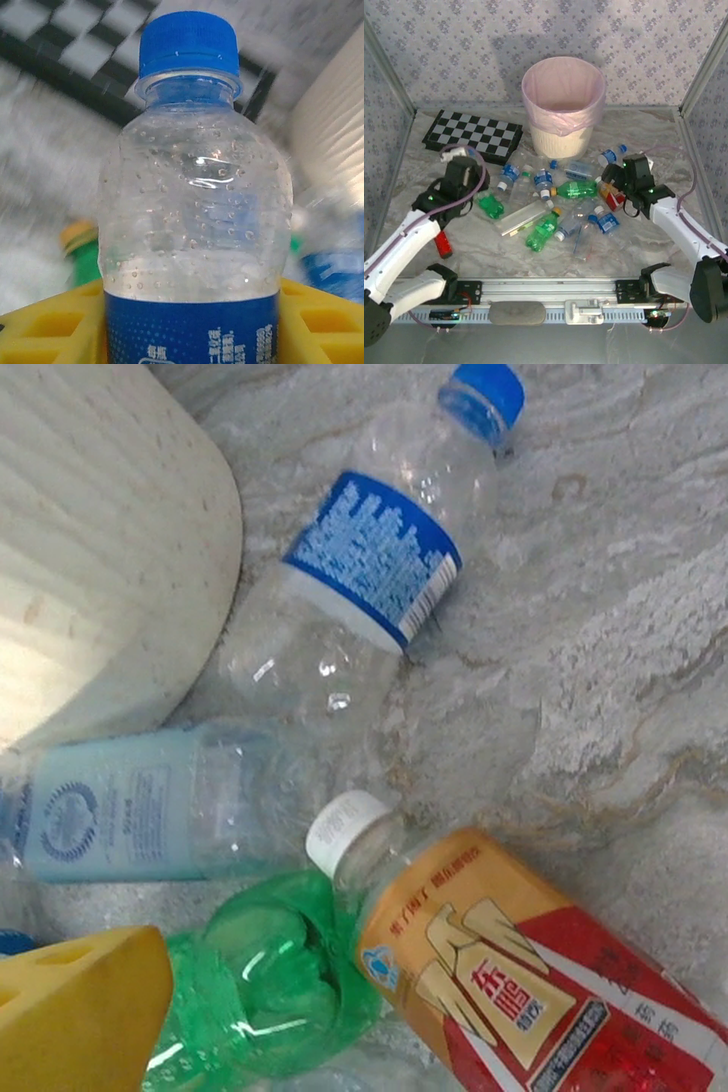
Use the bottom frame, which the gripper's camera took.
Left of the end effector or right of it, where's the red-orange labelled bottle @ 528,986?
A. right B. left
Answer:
A
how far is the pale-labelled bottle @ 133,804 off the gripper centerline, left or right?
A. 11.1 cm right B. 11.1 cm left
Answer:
B
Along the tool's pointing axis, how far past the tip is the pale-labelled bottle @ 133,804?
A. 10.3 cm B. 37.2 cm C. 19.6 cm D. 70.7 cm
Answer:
A
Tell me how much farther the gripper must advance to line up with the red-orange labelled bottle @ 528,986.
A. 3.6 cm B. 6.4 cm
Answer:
A
